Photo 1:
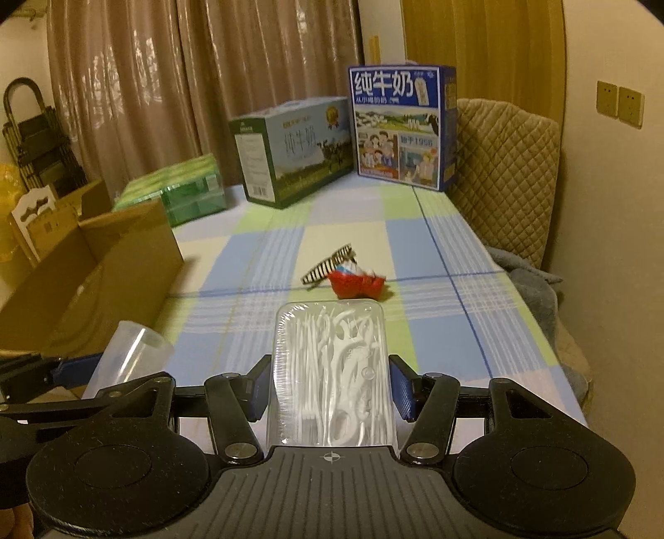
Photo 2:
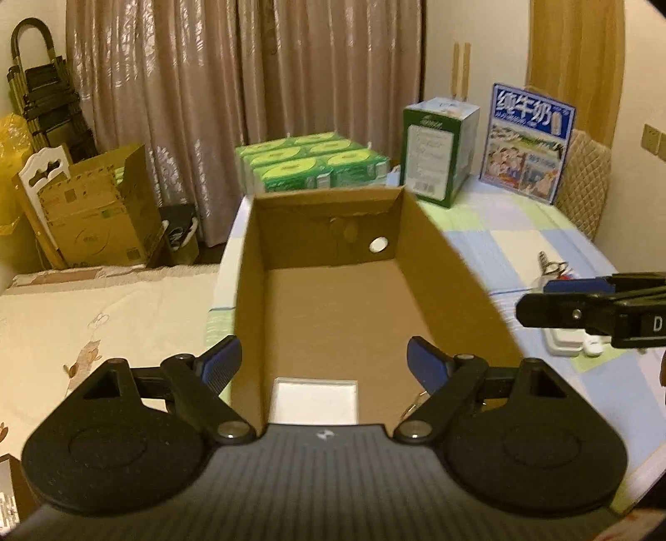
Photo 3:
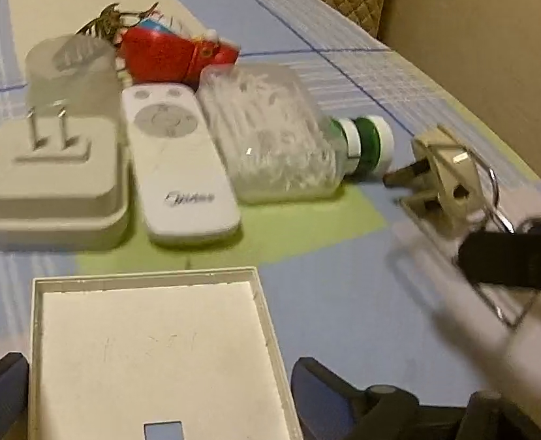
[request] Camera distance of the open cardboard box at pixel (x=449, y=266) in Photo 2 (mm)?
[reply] Approx. 311 millimetres.
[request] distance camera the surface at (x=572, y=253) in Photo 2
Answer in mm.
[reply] Approx. 508 millimetres.
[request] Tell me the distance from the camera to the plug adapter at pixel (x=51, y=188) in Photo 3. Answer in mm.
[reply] Approx. 172 millimetres.
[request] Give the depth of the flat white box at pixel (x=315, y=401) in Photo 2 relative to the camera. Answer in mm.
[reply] Approx. 301 millimetres.
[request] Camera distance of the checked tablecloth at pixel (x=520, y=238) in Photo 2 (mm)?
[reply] Approx. 550 millimetres.
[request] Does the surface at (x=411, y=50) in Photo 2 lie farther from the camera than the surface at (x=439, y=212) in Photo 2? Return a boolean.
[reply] True
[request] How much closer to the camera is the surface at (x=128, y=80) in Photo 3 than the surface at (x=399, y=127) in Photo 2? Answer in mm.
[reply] 1219 millimetres.
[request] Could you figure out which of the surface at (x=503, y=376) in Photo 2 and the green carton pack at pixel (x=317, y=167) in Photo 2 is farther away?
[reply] The green carton pack at pixel (x=317, y=167) in Photo 2.
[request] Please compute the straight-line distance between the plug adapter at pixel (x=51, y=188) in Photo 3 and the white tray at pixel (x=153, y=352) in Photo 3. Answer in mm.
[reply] Approx. 74 millimetres.
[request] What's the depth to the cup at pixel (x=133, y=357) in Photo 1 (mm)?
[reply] Approx. 156 millimetres.
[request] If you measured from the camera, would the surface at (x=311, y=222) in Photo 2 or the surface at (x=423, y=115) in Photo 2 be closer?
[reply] The surface at (x=311, y=222) in Photo 2.
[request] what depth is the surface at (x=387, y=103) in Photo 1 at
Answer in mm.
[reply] Approx. 581 millimetres.
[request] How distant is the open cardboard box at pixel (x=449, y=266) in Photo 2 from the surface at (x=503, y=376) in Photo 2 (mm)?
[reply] Approx. 244 millimetres.
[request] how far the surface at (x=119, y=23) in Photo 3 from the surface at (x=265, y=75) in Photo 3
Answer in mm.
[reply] Approx. 130 millimetres.
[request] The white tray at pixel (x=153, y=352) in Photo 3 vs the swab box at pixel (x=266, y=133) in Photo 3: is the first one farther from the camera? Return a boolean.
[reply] False
